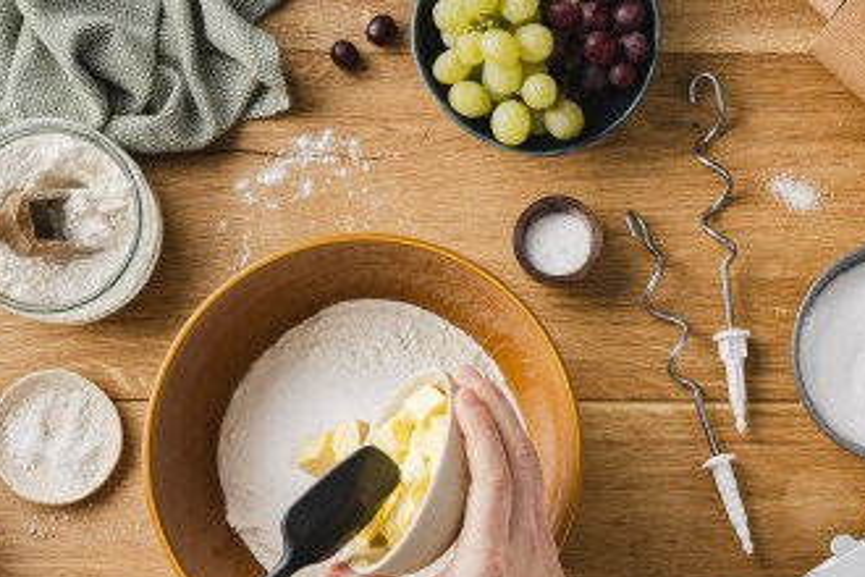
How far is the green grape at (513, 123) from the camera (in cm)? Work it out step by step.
Endpoints: (510, 99), (510, 147)
Real size ≈ 4.0 cm
Size in pixels = 147 − 99 = 48 px
Focal length ≈ 1180 px
Depth = focal length × real size / size in pixels = 1180 × 4.0 / 48 = 98.3 cm
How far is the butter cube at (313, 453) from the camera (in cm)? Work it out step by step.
Endpoints: (317, 435), (316, 477)
Real size ≈ 3.3 cm
Size in pixels = √((317 − 316)² + (477 − 435)²) = 42 px
Depth = focal length × real size / size in pixels = 1180 × 3.3 / 42 = 92.7 cm
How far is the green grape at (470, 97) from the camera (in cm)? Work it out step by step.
Endpoints: (448, 99), (492, 99)
Real size ≈ 3.7 cm
Size in pixels = 492 − 448 = 44 px
Depth = focal length × real size / size in pixels = 1180 × 3.7 / 44 = 99.2 cm
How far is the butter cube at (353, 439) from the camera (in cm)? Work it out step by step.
Endpoints: (367, 422), (333, 464)
Real size ≈ 4.1 cm
Size in pixels = √((367 − 333)² + (464 − 422)²) = 54 px
Depth = focal length × real size / size in pixels = 1180 × 4.1 / 54 = 89.6 cm
